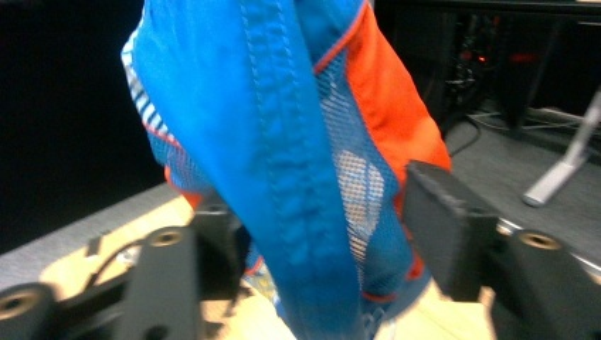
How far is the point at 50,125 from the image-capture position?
1255mm

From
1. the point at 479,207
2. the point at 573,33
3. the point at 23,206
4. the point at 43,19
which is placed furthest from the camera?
the point at 573,33

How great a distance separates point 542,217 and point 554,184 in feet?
0.640

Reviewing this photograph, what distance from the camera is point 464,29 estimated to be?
170.5cm

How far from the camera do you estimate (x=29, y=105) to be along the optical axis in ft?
3.871

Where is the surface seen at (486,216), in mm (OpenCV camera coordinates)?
(42, 10, 68)

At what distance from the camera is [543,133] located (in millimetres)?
1697

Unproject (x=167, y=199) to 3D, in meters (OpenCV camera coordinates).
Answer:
(-0.712, 0.159, 1.660)

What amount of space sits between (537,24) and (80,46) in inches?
74.47

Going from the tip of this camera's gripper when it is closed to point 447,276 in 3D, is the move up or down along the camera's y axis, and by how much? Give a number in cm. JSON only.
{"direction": "down", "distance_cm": 2.0}

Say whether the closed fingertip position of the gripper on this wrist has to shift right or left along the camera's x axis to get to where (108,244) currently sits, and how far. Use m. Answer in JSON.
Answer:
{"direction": "left", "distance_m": 0.361}

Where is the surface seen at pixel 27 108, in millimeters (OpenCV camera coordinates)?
(-1052, -237, 1182)

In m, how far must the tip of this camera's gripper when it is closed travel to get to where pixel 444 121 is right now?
1.882

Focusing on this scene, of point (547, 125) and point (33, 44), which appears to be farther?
point (547, 125)

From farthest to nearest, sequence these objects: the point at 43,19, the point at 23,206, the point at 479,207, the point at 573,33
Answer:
the point at 573,33 > the point at 23,206 > the point at 43,19 > the point at 479,207

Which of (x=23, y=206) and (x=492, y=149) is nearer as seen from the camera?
(x=23, y=206)

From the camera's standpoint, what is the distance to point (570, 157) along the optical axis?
1.408 metres

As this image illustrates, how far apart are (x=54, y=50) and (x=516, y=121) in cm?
207.5

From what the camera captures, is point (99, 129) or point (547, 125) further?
point (547, 125)

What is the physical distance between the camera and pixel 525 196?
1.309m

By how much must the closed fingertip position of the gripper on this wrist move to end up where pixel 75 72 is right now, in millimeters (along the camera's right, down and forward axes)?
(-896, -390, 1098)

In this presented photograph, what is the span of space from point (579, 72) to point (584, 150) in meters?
0.500

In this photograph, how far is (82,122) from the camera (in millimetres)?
1319

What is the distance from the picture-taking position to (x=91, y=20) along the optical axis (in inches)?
45.24

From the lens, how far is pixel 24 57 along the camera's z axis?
109.7 cm

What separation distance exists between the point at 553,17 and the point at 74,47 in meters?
1.580

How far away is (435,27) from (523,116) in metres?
0.645
